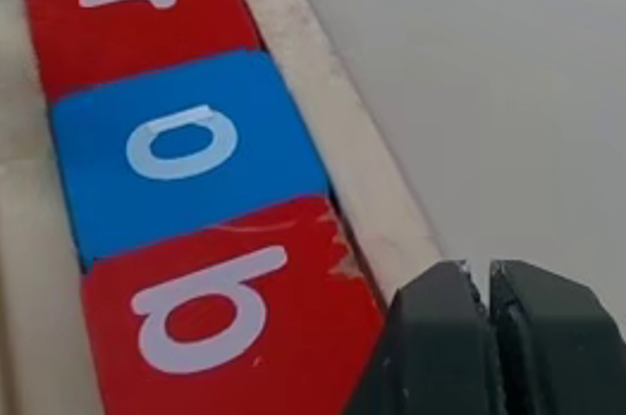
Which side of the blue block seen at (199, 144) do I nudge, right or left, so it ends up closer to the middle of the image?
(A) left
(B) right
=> A
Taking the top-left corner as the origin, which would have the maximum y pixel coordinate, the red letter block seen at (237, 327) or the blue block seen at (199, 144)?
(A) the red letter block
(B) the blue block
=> A
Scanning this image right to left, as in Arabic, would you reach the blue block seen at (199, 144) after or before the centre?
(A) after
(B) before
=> A
